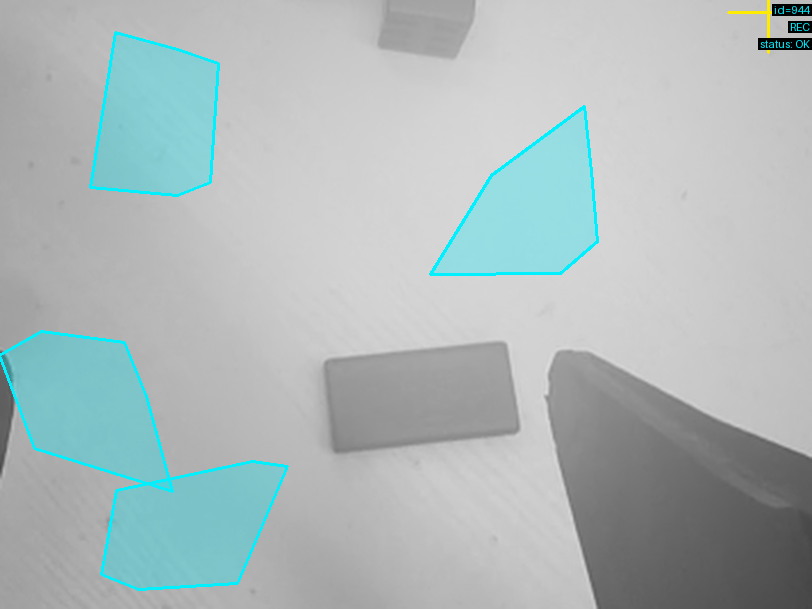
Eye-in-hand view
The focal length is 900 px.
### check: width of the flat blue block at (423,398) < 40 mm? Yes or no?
yes

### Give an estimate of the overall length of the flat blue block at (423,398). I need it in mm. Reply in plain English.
A ruler laid along the flat blue block at (423,398) would read about 59 mm.

